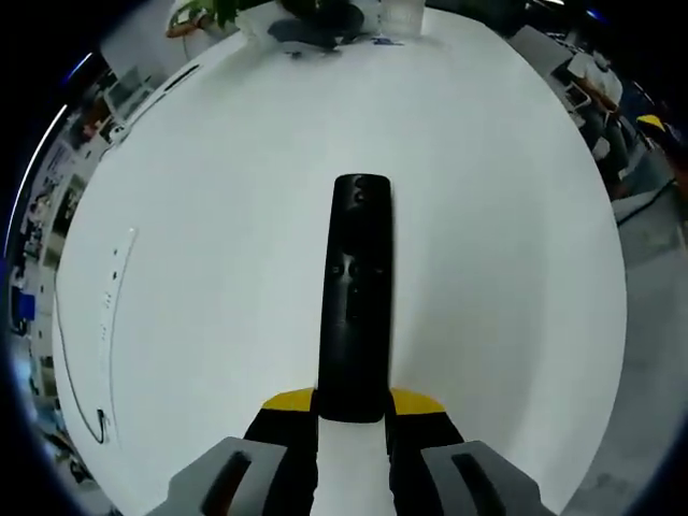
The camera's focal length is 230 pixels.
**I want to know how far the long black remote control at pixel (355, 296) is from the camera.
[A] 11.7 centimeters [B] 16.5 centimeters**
[A]

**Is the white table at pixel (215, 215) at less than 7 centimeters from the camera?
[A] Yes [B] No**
[B]

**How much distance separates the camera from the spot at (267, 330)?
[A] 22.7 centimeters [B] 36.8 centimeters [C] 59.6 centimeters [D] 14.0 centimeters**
[D]

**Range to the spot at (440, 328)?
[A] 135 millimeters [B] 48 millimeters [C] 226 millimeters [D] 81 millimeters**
[A]

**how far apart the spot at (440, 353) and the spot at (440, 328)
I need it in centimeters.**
1.6 centimeters

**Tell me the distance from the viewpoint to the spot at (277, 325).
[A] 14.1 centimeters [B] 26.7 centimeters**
[A]

